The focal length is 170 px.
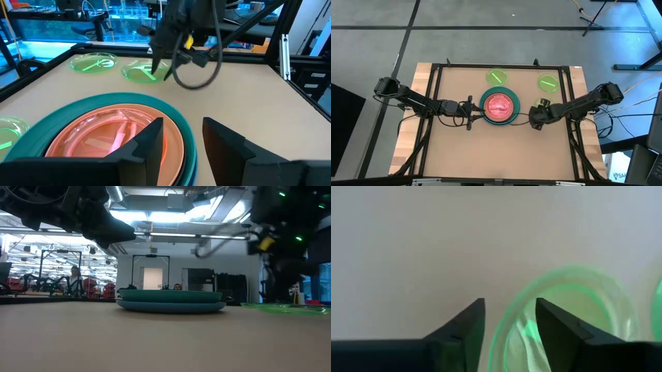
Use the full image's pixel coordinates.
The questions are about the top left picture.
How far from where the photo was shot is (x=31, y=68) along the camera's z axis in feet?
1.63

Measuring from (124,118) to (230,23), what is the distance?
818 millimetres

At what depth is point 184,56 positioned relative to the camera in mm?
365

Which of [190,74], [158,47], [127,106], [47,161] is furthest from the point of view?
[190,74]

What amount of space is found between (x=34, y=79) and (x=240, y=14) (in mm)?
997

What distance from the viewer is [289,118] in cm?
35.5

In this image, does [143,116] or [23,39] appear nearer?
[143,116]

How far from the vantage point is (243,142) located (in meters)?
0.07

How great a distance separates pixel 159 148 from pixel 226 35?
2.929 ft

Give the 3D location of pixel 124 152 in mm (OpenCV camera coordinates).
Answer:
(-16, 21, 61)

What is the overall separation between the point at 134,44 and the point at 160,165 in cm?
59.6

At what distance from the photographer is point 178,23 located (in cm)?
30.8

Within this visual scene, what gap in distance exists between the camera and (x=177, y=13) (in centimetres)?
30.1

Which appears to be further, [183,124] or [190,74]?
[190,74]

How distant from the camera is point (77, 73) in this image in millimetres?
494

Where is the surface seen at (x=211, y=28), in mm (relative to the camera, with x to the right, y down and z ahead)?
(238, -355, 888)

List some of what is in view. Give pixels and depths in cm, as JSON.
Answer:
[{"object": "translucent pink-red plate", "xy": [116, 137], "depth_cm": 26.8}]

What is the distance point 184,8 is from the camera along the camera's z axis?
29.7 centimetres
